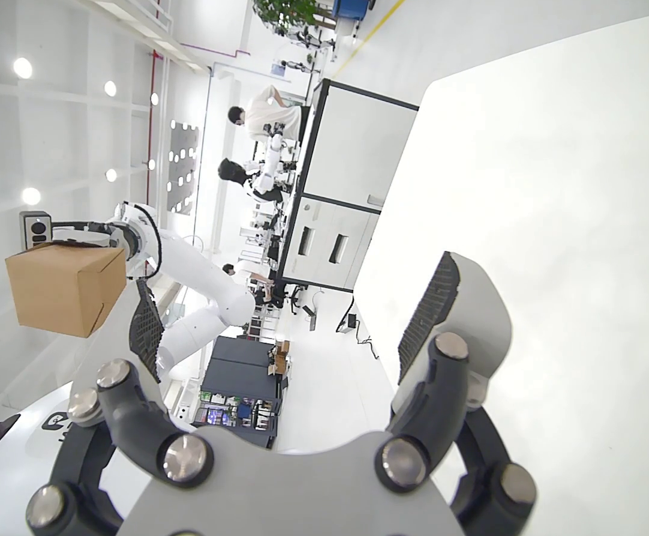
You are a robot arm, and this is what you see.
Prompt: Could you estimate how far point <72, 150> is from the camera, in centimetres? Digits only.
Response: 367.4

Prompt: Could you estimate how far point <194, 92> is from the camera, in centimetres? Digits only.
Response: 599.0

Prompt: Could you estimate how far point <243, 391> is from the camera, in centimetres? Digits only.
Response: 481.0

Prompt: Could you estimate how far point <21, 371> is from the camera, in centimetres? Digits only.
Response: 337.8

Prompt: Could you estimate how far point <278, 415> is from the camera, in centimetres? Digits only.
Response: 499.1

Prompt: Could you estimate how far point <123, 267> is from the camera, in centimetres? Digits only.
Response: 32.8

